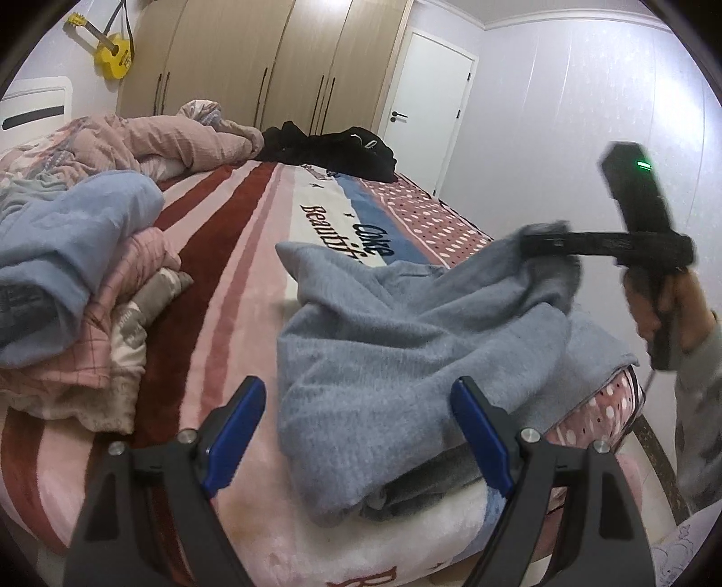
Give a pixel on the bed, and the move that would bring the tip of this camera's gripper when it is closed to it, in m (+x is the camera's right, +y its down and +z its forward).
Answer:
(234, 279), offset (-0.136, -0.061, 0.149)

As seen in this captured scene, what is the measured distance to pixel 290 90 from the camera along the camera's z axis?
150.1 cm

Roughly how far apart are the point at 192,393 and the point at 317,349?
103mm

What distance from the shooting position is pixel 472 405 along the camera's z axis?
0.087 metres

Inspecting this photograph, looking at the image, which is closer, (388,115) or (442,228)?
(442,228)

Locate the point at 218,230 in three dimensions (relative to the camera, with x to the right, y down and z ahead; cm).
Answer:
(-21.7, -11.3, 37.7)

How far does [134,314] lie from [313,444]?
0.534 ft

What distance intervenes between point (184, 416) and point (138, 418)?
0.037 metres

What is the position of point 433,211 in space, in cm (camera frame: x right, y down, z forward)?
(21.8, -27.3, 76.2)

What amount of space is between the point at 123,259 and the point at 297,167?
0.924 meters

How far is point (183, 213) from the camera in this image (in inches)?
16.59

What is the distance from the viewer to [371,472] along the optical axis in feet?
0.283

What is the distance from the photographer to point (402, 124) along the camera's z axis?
235.3cm

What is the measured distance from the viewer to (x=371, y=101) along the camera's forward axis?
1694 millimetres

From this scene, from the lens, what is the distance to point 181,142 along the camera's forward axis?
57.8 cm

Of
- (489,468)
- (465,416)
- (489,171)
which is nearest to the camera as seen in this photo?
(489,468)

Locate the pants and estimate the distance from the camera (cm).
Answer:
(397, 361), 14.4 cm

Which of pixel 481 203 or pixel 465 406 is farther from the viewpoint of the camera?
pixel 481 203

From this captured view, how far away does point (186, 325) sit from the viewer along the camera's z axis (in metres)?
0.207
